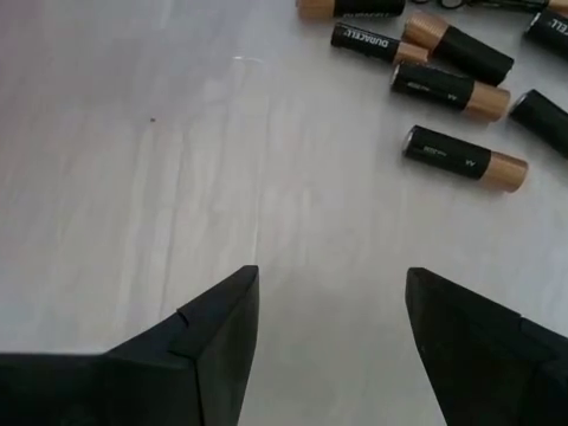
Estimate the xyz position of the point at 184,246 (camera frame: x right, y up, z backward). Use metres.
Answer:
(-0.041, -0.014, -0.158)

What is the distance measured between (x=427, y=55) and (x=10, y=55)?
0.190 metres

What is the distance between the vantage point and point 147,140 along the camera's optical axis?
168 millimetres

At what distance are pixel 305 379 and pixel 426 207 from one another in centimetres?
8.6

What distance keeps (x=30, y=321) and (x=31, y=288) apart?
13 mm

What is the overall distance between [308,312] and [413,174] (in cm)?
7.4

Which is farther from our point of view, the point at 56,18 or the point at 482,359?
the point at 56,18

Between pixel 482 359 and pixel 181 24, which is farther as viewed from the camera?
pixel 181 24

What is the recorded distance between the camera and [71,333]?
0.150 meters

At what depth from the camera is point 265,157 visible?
0.166 metres

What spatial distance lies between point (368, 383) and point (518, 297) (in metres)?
0.071

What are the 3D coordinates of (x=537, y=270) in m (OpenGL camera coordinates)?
(0.106, -0.024, -0.157)

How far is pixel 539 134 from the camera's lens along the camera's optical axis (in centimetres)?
16.4

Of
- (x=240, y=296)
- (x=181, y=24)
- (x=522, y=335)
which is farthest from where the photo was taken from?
(x=181, y=24)

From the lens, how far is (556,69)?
177 millimetres

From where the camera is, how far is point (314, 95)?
17.3cm

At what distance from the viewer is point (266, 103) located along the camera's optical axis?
0.563 feet

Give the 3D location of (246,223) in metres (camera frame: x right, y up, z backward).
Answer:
(-0.016, -0.004, -0.160)

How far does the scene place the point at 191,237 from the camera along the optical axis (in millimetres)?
159

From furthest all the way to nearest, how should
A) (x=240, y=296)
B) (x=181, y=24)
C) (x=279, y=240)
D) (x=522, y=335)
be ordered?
1. (x=181, y=24)
2. (x=279, y=240)
3. (x=240, y=296)
4. (x=522, y=335)

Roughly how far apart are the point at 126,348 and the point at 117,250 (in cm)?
10.3

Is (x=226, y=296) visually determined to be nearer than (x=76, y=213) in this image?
Yes

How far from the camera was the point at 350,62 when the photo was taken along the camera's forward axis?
6.96 inches
